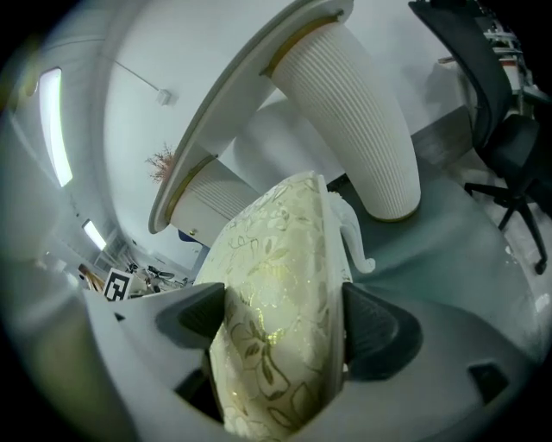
The distance from the camera to the spot at pixel (x=387, y=241) is 0.45 m.
Taking depth into account, the spot at pixel (x=388, y=131) and the spot at pixel (x=160, y=241) are 3.04 m apart.
The front-to-back separation from the spot at pixel (x=361, y=166) back to the spot at pixel (x=160, y=241) is 1.52 m.
The distance of the spot at pixel (x=325, y=127) from the spot at pixel (x=361, y=166) is about 0.17 m.
The depth at the spot at pixel (x=388, y=131) is 0.24 m.
The spot at pixel (x=325, y=127) is at a depth of 0.33 m.
